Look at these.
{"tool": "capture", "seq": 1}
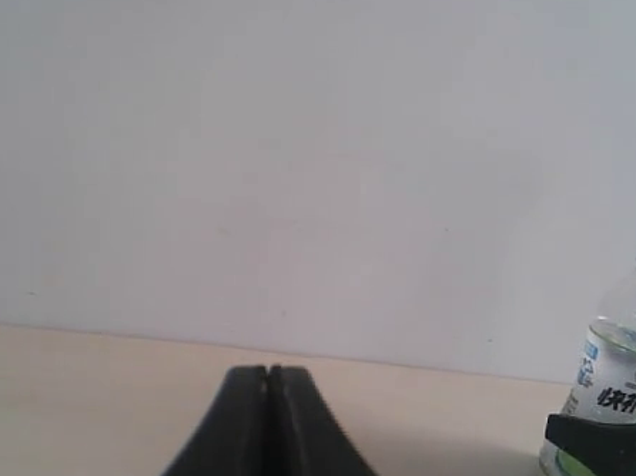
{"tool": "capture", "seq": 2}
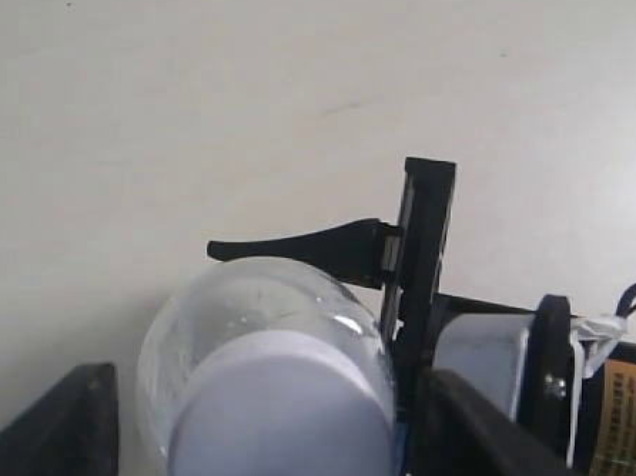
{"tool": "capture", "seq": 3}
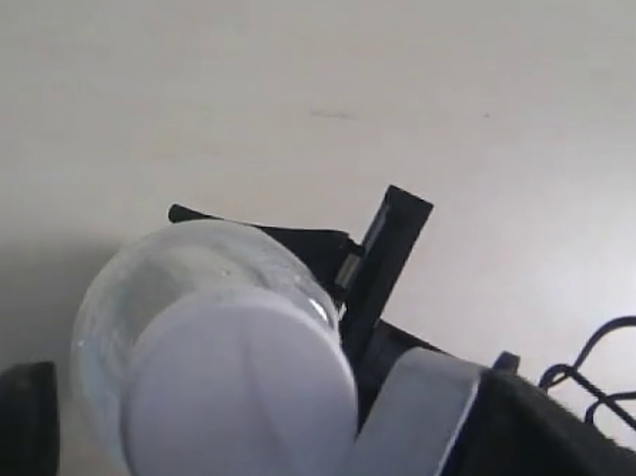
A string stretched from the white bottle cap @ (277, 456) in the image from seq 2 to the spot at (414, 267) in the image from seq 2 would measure 0.14 m.
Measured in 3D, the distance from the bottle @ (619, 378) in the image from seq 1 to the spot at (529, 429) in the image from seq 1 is 0.19 m.
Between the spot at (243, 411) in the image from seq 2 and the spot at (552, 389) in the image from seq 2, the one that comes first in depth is the spot at (243, 411) in the image from seq 2.
